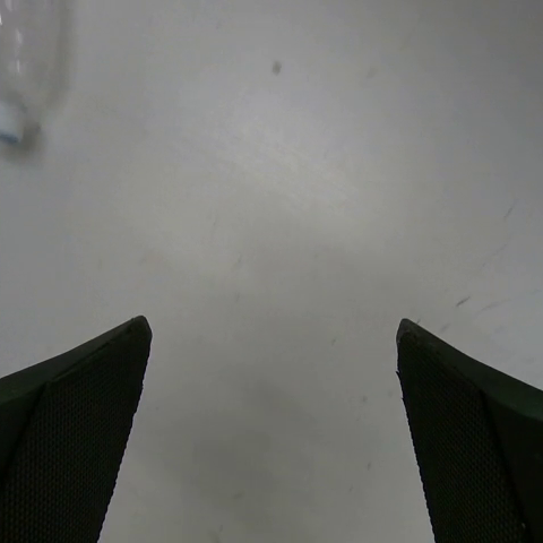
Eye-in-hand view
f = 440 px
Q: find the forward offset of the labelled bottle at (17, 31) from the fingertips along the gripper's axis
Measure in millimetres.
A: 271 millimetres
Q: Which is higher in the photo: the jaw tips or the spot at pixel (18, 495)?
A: the jaw tips
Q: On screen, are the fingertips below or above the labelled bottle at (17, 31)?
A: below
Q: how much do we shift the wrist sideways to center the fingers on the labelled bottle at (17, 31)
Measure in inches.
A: left 8.0 inches
